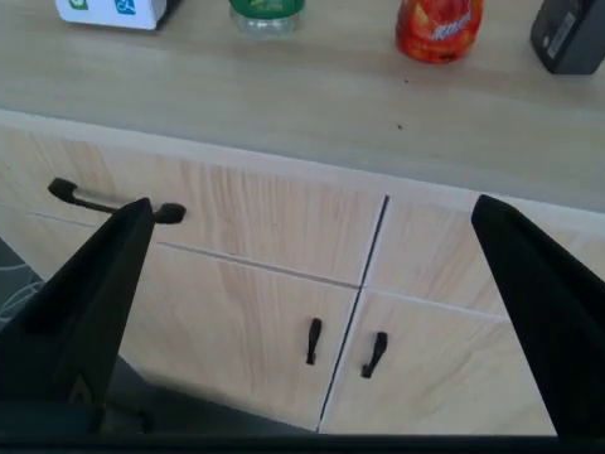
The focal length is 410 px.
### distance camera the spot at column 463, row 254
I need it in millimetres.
approx. 307 mm

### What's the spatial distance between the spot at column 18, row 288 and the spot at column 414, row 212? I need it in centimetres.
approx. 139.5 cm

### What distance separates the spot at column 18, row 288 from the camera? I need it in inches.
approx. 49.6 in

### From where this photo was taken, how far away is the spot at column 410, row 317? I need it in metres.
approx. 0.425 m

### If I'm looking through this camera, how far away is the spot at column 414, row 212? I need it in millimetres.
approx. 278 mm

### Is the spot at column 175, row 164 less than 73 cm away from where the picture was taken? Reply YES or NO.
YES

